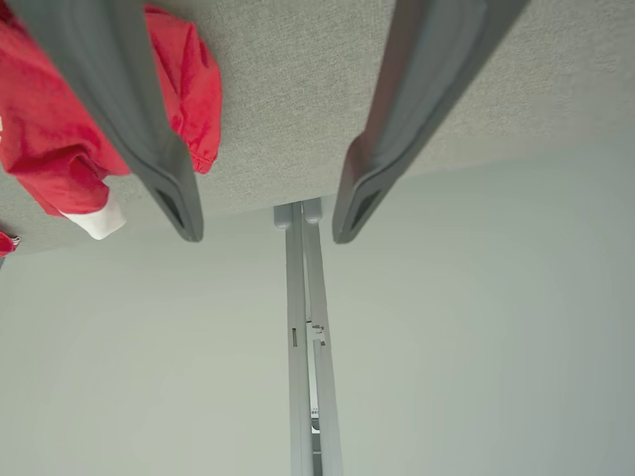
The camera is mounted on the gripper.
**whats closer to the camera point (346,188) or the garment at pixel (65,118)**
Point (346,188) is closer.

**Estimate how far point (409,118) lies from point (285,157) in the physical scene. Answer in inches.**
Estimated: 11.0 inches.

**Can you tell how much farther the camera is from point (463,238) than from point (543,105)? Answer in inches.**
by 12.9 inches

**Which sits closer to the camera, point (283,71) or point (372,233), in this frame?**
The nearer one is point (283,71).

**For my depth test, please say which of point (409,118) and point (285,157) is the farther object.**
Point (285,157), by depth.

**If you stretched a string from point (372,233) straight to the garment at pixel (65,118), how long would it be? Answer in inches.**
About 22.8 inches, straight-line.

